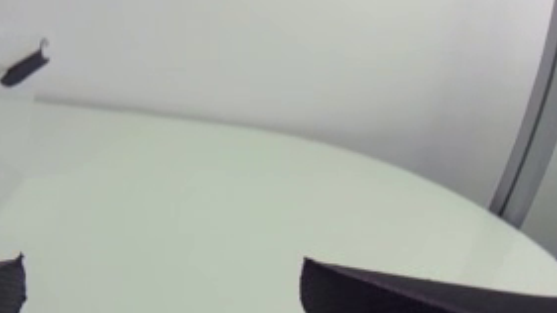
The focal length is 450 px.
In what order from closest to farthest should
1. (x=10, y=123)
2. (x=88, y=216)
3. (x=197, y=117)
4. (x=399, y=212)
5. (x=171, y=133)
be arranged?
1. (x=10, y=123)
2. (x=88, y=216)
3. (x=399, y=212)
4. (x=171, y=133)
5. (x=197, y=117)

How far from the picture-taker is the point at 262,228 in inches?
19.87

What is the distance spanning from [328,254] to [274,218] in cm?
8.2

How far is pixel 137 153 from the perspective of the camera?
610 millimetres

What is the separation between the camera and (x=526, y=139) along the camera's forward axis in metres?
0.659

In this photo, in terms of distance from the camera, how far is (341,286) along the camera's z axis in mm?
89

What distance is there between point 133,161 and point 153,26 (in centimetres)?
25.4

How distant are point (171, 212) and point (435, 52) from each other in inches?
23.13

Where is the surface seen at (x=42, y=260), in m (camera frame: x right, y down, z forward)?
(-0.211, 0.097, 0.363)

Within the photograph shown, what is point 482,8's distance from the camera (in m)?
0.786

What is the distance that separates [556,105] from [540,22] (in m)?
0.316

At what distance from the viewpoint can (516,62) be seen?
0.847 metres

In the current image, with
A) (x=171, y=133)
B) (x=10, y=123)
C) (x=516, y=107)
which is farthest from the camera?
(x=516, y=107)

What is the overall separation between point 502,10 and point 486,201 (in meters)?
0.427

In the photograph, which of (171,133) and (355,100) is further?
(355,100)

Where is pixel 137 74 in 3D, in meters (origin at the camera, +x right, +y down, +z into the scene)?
(-0.236, -0.142, 0.732)

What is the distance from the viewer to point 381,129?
33.74 inches

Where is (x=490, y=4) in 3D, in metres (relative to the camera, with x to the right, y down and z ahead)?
(0.432, -0.287, 0.786)

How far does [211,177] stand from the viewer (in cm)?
59.1

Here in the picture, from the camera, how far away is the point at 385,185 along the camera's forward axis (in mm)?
695

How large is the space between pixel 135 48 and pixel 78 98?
13.8cm

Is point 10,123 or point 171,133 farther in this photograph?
point 171,133

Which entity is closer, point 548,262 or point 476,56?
point 548,262
